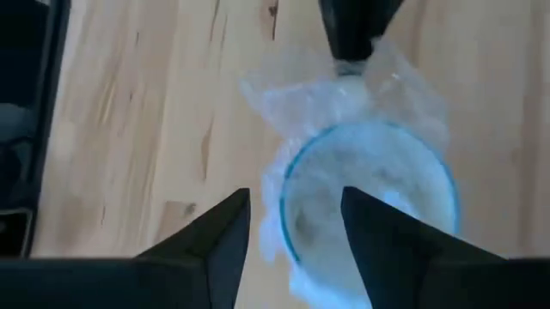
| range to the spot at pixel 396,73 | 9.8 inches. |
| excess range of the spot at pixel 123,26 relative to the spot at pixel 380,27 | 3.8 inches. |
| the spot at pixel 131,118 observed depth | 9.7 inches. |
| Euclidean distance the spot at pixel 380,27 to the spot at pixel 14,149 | 11.8 inches. |
